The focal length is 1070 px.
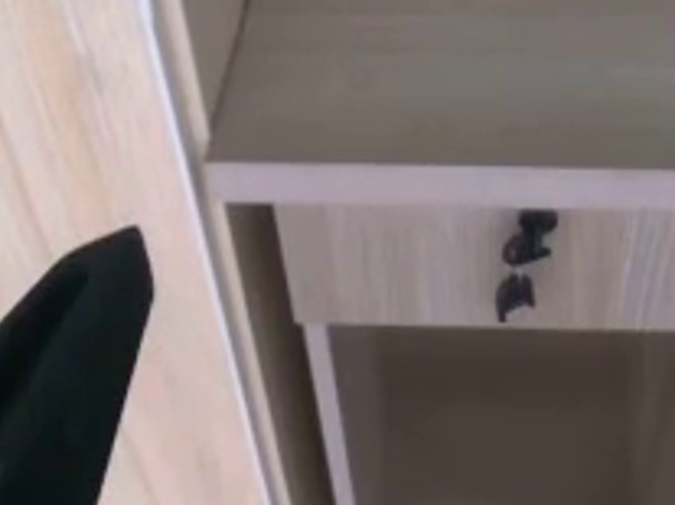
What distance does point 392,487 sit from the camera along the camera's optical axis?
0.96 m

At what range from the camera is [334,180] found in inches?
20.32

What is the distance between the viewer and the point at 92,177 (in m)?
0.53

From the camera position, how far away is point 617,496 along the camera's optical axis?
36.70 inches

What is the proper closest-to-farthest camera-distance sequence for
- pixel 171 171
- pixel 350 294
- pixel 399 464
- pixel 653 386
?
pixel 171 171
pixel 350 294
pixel 653 386
pixel 399 464

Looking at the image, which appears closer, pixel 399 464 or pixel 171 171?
pixel 171 171

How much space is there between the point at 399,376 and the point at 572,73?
20.90 inches

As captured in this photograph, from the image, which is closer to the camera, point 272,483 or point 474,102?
point 474,102

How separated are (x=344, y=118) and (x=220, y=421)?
224 mm

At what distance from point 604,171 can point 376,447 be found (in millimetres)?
453

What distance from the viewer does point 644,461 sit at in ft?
2.87

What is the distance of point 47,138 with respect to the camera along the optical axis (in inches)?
20.31

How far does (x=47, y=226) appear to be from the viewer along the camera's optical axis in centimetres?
55.6

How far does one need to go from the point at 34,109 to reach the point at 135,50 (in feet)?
0.20

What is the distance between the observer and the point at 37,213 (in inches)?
21.63

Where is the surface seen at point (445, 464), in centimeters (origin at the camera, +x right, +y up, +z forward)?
(9.8, -19.2, 96.7)

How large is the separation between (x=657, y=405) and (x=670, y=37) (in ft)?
1.18

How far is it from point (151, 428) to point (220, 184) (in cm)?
20.9

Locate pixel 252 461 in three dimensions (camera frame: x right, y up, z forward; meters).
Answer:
(-0.052, -0.133, 0.690)

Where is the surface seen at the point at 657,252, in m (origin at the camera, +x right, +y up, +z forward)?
(0.165, 0.000, 0.546)

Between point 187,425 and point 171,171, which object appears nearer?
point 171,171

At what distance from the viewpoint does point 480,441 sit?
0.98m

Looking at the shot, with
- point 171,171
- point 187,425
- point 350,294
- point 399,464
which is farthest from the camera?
point 399,464
